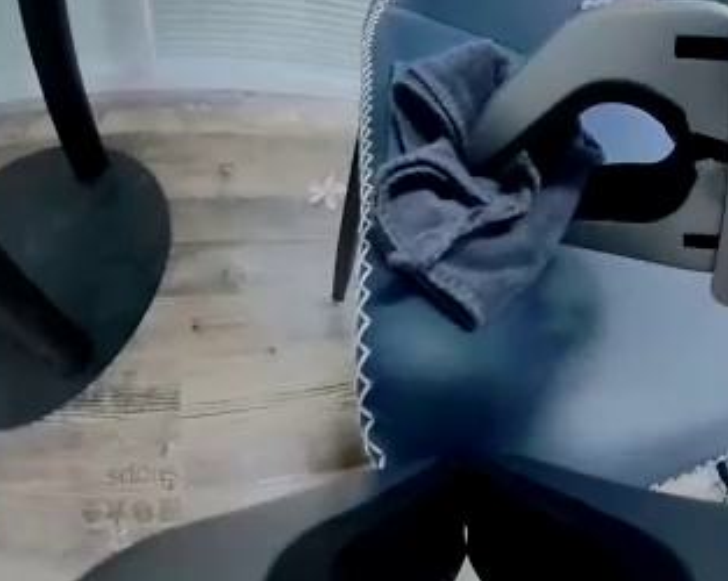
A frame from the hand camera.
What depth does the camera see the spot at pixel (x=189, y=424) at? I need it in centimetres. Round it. approximately 47 cm
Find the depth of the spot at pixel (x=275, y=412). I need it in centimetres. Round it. approximately 50 cm
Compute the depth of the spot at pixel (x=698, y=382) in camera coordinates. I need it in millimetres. approximately 137 mm
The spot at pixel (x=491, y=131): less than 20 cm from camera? yes
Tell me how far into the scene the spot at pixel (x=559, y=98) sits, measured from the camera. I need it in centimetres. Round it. approximately 9 cm
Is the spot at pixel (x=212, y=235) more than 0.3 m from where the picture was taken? yes
